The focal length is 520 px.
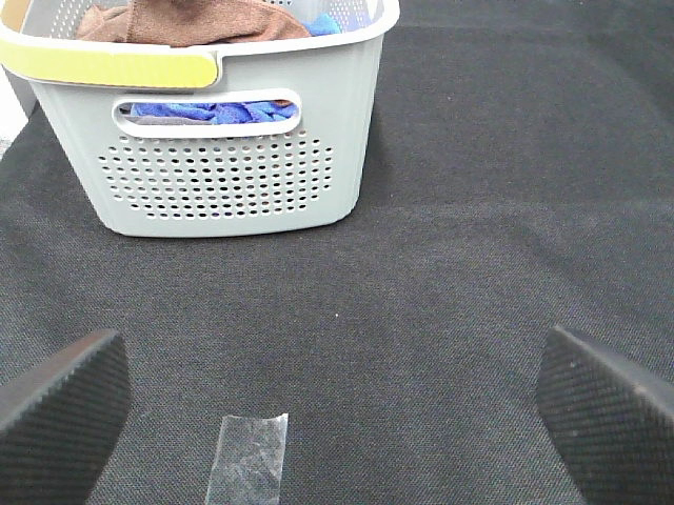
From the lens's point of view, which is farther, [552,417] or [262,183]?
[262,183]

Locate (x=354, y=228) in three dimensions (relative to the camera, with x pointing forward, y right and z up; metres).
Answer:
(0.476, 0.018, 0.001)

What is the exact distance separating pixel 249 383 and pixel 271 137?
0.178 metres

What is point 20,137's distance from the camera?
21.38 inches

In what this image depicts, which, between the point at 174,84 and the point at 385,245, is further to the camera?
the point at 385,245

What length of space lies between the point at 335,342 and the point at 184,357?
113 millimetres

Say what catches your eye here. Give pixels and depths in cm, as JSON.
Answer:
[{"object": "towel", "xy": [191, 21], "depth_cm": 48.7}, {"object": "basket", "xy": [233, 179], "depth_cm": 40.3}]

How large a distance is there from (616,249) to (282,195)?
0.988ft

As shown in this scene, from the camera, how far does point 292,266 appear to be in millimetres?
446

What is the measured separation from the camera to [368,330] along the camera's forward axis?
0.408 m

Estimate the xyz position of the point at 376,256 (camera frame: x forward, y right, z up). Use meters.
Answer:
(0.456, 0.037, -0.024)

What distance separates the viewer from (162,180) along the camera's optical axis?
398 millimetres

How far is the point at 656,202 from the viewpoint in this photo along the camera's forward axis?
1.669 feet

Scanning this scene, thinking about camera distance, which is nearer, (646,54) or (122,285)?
(122,285)

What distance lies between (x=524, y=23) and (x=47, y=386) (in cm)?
77.6

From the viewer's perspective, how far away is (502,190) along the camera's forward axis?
0.514m

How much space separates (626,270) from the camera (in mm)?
453

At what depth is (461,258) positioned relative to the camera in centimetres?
45.7
